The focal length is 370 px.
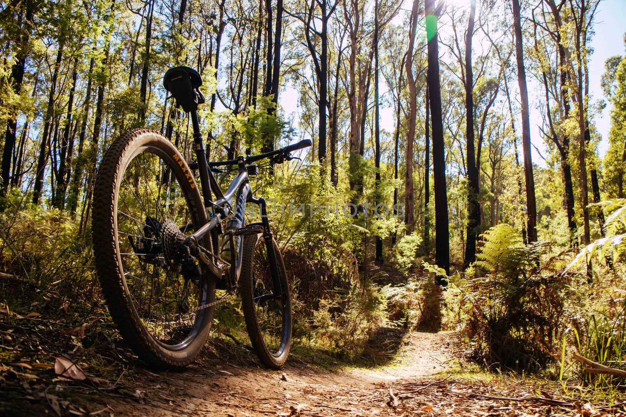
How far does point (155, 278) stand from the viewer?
7.39 feet

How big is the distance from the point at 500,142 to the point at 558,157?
17.9 metres

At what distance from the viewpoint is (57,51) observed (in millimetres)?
13383

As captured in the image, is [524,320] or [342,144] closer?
[524,320]

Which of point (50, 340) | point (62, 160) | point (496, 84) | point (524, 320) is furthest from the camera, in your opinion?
point (496, 84)

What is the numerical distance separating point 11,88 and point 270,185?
255 inches

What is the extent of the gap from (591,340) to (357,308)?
9.24ft

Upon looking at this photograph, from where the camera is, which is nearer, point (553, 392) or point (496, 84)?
point (553, 392)

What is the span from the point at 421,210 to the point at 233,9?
2723cm

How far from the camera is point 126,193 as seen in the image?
2.21 metres

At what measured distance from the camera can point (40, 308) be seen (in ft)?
7.01

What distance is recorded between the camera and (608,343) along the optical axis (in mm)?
2525

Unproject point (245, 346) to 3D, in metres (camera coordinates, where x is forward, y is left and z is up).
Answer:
(3.16, 0.57, -1.16)

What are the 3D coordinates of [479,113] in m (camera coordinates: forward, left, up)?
(31.33, -13.91, 8.00)

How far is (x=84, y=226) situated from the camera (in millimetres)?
4594

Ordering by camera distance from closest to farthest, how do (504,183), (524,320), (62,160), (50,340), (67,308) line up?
(50,340)
(67,308)
(524,320)
(62,160)
(504,183)

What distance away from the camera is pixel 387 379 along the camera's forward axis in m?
3.75

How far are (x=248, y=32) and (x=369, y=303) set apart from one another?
23.5m

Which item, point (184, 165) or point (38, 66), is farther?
point (38, 66)

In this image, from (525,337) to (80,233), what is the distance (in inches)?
203

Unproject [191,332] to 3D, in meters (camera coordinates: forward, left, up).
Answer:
(2.32, 0.76, -0.77)

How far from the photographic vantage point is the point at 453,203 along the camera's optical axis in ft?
105

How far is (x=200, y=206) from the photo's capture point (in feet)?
8.14
